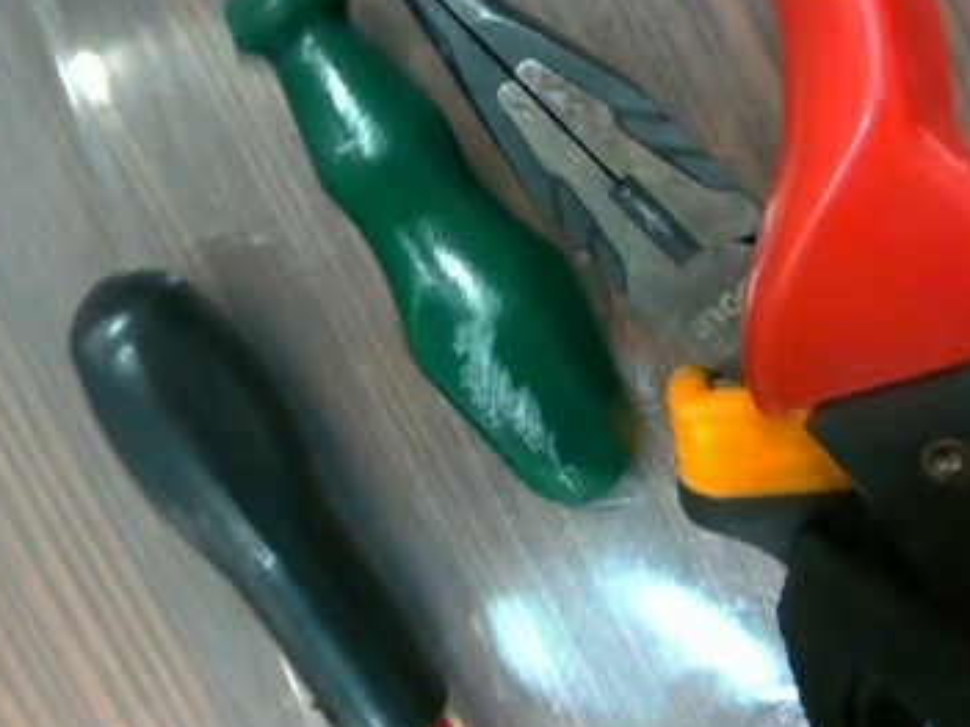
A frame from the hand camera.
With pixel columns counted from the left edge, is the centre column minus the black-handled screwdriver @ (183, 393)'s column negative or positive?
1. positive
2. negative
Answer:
1.
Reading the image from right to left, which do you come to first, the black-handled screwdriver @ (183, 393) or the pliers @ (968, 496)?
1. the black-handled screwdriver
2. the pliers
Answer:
2.
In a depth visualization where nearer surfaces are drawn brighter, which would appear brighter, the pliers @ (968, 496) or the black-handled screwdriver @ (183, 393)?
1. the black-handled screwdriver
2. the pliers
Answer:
2.
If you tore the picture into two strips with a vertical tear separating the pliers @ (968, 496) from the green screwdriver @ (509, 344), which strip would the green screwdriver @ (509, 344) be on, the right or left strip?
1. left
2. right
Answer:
1.
